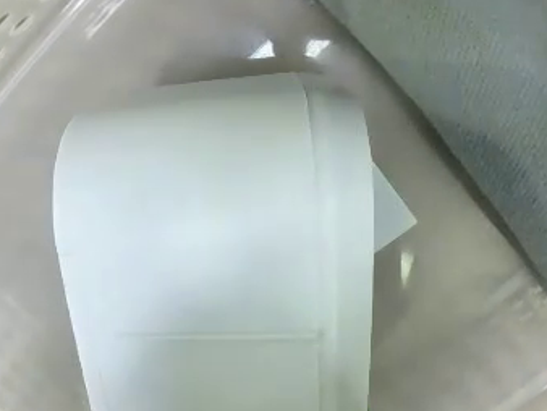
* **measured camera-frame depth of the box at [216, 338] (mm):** 84
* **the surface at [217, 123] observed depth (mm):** 82
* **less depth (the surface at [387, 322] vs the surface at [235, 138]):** surface at [235, 138]
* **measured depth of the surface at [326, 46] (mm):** 152
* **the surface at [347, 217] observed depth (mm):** 81
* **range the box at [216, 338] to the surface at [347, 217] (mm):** 26
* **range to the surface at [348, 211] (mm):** 81
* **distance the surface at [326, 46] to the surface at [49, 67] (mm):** 77
